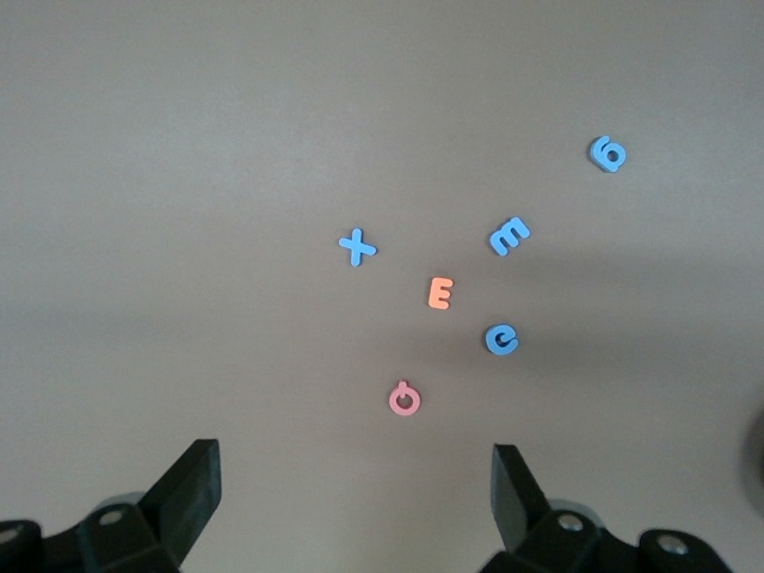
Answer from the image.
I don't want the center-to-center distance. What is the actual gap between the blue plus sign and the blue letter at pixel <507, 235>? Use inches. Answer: roughly 4.5 inches
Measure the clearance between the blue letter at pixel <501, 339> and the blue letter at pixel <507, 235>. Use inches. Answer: roughly 2.8 inches
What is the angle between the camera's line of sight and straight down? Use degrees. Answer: roughly 11°
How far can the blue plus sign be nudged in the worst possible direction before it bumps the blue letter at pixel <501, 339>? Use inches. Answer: roughly 5.6 inches
